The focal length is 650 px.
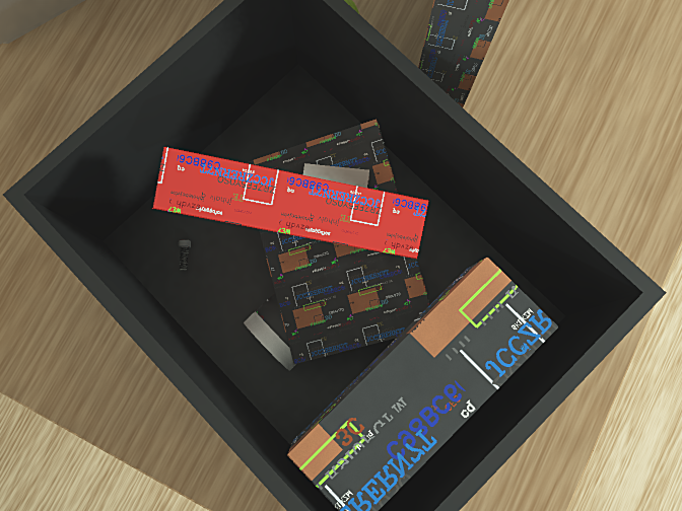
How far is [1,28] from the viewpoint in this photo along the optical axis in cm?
66.9

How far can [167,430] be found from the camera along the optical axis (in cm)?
62.2

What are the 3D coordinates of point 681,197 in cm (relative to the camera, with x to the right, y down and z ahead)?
(34.2, -5.9, 66.4)

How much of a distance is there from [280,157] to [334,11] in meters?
0.134

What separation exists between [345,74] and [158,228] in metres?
0.242

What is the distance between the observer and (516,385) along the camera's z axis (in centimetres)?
56.2

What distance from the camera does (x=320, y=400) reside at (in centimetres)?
62.4

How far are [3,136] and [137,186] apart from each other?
0.600ft

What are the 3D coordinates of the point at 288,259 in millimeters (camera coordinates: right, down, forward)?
(-47, 3, 576)

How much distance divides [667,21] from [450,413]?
50.8 centimetres

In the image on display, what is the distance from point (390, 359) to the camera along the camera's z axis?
0.471 m

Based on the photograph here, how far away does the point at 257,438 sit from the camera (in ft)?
1.629

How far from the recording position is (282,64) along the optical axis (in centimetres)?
66.3

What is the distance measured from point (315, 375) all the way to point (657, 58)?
48.6cm

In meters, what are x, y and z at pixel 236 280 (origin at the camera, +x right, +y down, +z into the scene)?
(-0.104, 0.025, 0.647)

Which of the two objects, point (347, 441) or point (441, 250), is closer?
point (347, 441)

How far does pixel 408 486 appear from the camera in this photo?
0.580 meters

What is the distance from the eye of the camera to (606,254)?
0.480m

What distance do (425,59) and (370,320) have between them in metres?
0.230
